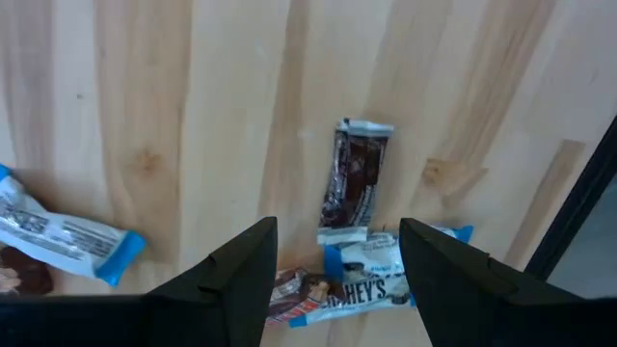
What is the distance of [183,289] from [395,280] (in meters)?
0.16

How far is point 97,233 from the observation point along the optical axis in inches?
6.80

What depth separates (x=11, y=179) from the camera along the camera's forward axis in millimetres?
164

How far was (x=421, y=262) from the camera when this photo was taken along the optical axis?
0.294ft

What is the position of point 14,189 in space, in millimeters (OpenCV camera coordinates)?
(-156, 7, 162)

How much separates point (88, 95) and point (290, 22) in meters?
0.11

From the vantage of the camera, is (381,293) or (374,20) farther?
(381,293)

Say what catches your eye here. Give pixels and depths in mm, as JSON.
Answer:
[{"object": "brown-wrapped candy bar", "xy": [352, 175], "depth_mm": 168}]

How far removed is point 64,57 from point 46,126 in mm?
38

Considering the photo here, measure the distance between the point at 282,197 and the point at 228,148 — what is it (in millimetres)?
41

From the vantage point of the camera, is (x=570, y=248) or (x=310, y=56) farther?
(x=570, y=248)

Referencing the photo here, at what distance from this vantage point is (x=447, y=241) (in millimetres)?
85

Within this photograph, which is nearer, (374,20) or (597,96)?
(374,20)

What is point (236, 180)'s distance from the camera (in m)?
0.18

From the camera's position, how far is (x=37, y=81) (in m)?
0.15

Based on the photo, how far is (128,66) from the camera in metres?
0.15

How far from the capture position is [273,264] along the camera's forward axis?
0.319 ft

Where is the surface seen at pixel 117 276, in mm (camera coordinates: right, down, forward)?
(-112, 58, 179)
